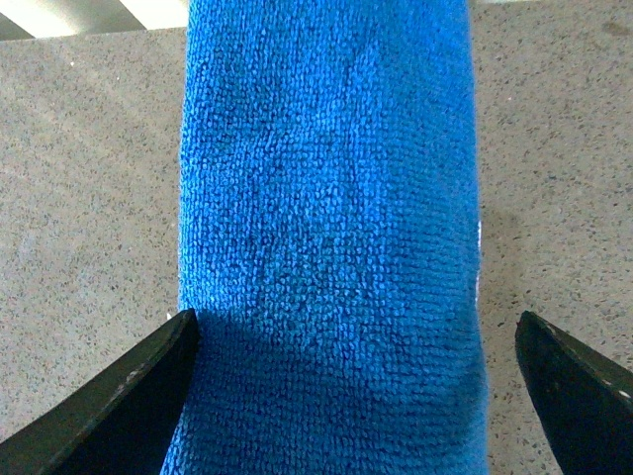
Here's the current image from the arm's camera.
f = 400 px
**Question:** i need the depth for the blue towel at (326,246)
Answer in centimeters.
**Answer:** around 9.2 centimetres

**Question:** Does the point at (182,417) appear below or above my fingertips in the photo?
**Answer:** below

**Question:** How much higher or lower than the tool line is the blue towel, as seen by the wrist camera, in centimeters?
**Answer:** up: 2.3 centimetres

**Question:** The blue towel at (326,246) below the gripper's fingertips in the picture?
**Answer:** no

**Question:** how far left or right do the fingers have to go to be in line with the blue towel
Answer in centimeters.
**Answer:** left: 0.6 centimetres

